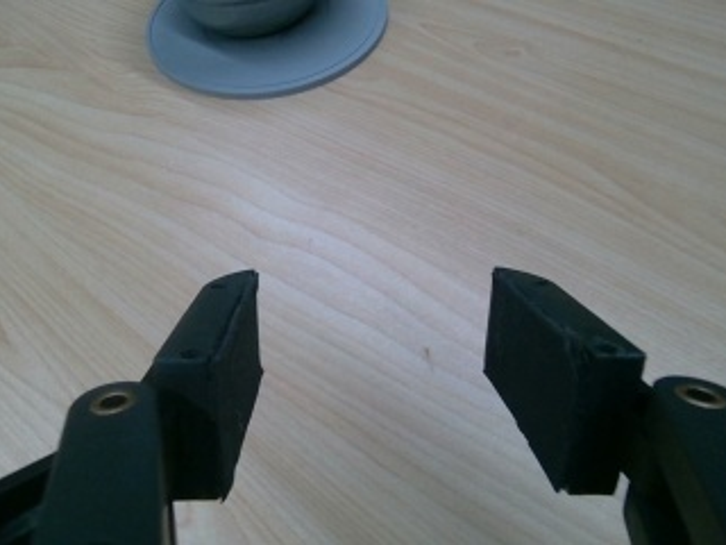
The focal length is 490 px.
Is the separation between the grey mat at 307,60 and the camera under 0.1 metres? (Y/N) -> N
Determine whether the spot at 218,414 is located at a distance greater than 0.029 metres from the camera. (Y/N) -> Y
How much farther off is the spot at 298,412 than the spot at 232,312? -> The depth of the spot at 298,412 minus the depth of the spot at 232,312 comes out to 0.110 metres.
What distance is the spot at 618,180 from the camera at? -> The spot at 618,180 appears at a camera distance of 0.251 metres.
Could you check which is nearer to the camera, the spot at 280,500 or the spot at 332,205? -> Of the spot at 280,500 and the spot at 332,205, the one in front from the camera's view is the spot at 280,500.
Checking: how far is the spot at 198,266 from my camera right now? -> The distance between the lens and the spot at 198,266 is 0.227 metres.
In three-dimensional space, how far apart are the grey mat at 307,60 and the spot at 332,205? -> The distance from the grey mat at 307,60 to the spot at 332,205 is 0.110 metres.
